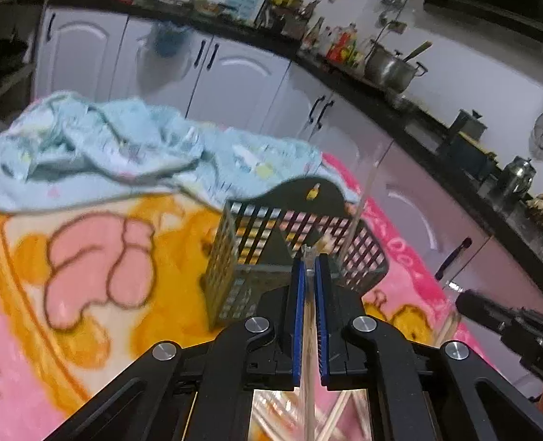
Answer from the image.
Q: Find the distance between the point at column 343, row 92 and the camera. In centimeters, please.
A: 95.0
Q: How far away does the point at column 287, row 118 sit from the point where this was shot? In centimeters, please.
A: 131.1
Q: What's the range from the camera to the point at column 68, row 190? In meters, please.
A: 0.338
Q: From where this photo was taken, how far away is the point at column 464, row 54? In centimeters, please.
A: 100.3
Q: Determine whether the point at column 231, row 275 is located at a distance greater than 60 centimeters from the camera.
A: No.
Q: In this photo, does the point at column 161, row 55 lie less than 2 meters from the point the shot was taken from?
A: Yes.
